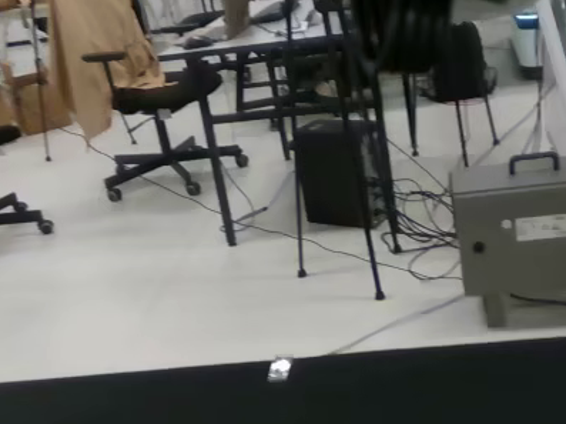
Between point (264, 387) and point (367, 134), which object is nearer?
point (264, 387)

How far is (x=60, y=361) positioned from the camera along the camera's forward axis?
2.602 m

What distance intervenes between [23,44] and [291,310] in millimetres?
3636

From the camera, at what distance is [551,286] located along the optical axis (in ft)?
7.411

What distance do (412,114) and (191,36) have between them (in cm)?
133.5

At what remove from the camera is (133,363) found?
99.30 inches

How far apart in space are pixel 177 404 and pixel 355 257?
6.978 ft

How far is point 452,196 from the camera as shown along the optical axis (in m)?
2.228

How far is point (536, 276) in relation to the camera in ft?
7.402

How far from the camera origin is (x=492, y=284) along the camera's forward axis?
229.4 cm

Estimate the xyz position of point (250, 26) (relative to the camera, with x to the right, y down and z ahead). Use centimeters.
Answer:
(-11.5, -65.7, 309.5)

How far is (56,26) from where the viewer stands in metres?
3.751

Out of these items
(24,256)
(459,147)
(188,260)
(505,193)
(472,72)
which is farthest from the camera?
(472,72)

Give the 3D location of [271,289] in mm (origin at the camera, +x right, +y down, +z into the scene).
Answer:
(-36, 250, 2829)

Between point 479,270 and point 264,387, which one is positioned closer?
point 264,387

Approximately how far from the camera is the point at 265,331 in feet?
8.407

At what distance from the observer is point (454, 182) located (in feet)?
7.591

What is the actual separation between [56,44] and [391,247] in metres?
1.762

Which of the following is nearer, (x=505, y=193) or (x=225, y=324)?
(x=505, y=193)

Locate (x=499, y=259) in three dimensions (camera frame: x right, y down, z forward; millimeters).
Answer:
(570, 125, 2258)

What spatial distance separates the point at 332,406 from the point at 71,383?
0.286m

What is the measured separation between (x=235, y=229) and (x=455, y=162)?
104.0 cm

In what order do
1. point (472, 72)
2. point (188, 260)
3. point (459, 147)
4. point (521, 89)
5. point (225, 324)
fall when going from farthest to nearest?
point (521, 89), point (472, 72), point (459, 147), point (188, 260), point (225, 324)
